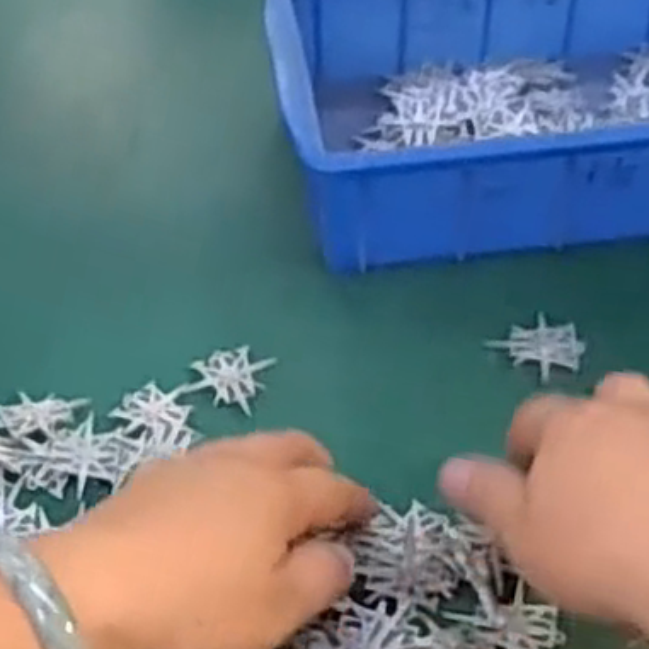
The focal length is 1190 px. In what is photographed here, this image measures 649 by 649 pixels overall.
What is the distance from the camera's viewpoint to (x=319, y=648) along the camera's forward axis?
16.63 inches

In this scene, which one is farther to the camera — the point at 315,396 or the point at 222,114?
the point at 222,114

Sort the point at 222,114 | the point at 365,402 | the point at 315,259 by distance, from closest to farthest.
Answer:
1. the point at 365,402
2. the point at 315,259
3. the point at 222,114

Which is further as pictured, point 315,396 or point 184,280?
point 184,280

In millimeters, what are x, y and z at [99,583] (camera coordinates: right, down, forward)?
(-62, 72, 322)

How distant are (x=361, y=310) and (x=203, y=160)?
0.456 ft

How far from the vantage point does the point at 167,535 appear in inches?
13.41

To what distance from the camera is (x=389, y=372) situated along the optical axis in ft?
1.740

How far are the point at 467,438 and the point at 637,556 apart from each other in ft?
0.556

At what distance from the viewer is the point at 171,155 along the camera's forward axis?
0.642 metres

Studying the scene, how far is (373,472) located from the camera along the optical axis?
1.611ft

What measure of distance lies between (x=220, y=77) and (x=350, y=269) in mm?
183

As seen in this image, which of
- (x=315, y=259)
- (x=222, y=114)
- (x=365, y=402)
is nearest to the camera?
(x=365, y=402)

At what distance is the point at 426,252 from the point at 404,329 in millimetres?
42

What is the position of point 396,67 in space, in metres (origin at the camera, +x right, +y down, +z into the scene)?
(0.039, -0.143, 0.676)

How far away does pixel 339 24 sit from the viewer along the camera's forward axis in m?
0.657

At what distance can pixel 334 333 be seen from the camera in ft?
1.802

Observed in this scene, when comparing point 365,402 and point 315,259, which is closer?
point 365,402

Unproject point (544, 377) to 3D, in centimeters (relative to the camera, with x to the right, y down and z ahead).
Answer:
(9.5, 2.3, 52.4)

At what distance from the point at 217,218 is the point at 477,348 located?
154 mm

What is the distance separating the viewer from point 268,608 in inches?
13.94

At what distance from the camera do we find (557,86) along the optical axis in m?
0.659

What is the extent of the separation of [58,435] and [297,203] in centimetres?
18.2
